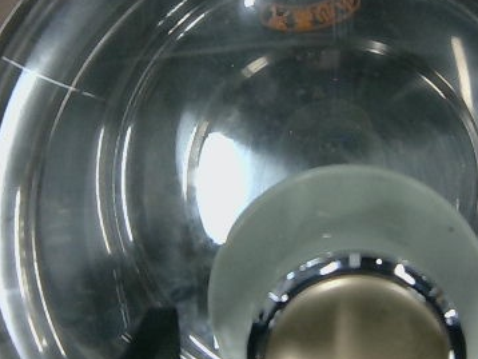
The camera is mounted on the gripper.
> the gold-beige knob less than 100 millimeters from the end effector fingertips
a) Yes b) No
a
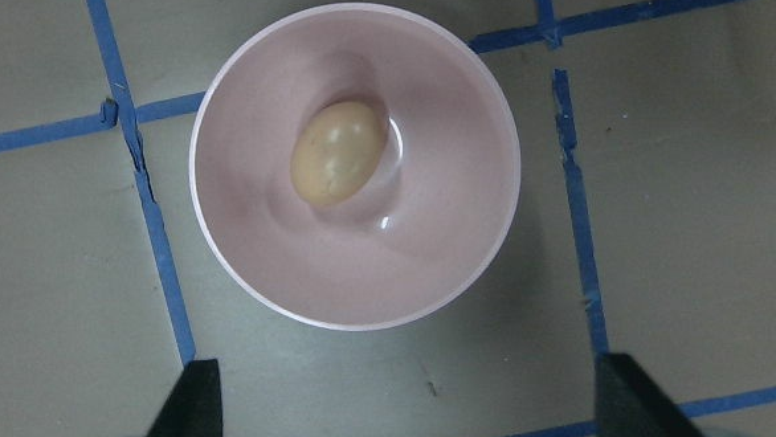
> the egg less than 300 millimeters from the end effector fingertips
a) No b) Yes
b
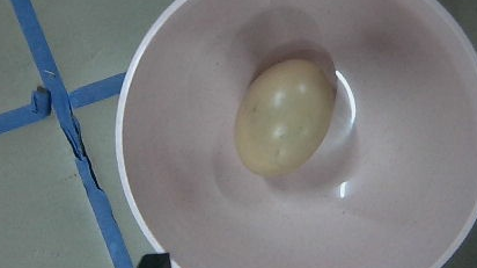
> the egg less than 200 millimeters from the end effector fingertips
a) No b) Yes
b
